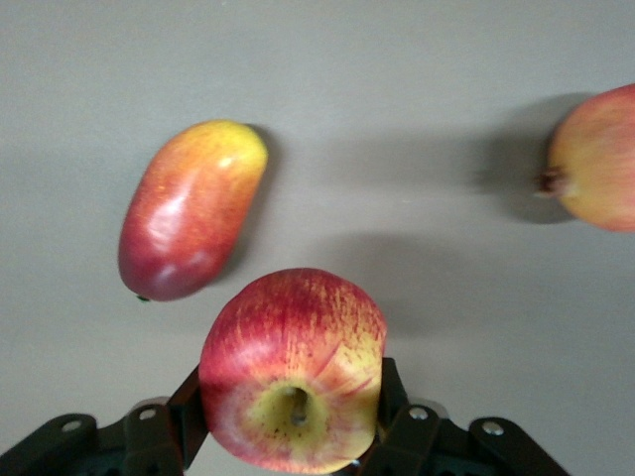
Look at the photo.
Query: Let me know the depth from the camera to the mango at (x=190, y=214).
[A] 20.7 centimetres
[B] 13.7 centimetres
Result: [A]
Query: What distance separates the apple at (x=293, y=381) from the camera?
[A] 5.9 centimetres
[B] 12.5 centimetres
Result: [B]
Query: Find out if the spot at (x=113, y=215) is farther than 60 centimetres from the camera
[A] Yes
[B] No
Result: [B]
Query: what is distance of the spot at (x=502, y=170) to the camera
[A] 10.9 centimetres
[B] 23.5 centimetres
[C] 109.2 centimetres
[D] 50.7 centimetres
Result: [B]
